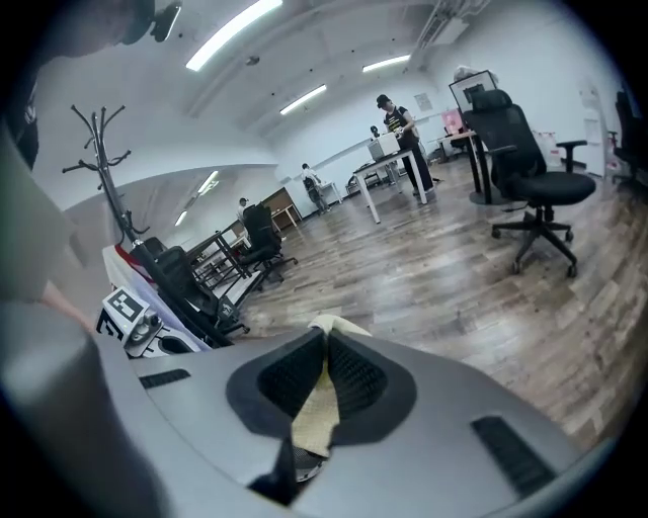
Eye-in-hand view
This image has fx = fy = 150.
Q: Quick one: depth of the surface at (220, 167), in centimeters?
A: 239.4 cm
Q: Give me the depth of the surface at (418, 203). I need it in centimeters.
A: 190.4 cm
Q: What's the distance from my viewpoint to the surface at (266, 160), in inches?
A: 151.2 in
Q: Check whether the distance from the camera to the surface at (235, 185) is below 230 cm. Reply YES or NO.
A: NO
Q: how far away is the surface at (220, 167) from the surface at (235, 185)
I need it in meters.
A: 3.173 m
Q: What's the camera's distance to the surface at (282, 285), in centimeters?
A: 179.8 cm
